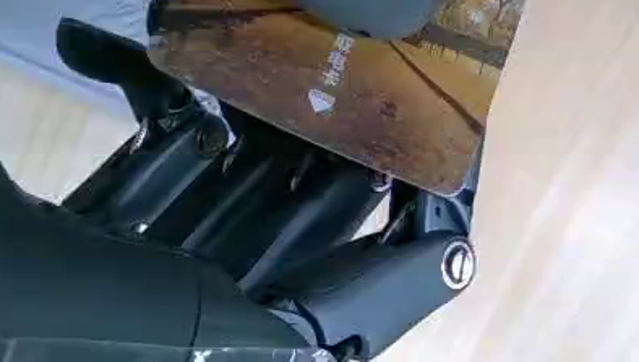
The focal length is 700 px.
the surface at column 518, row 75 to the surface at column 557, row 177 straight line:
6.5 cm
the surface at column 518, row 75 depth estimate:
28.3 cm
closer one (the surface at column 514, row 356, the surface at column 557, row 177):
the surface at column 557, row 177
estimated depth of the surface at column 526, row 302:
35.8 cm
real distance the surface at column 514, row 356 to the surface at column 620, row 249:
8.1 cm
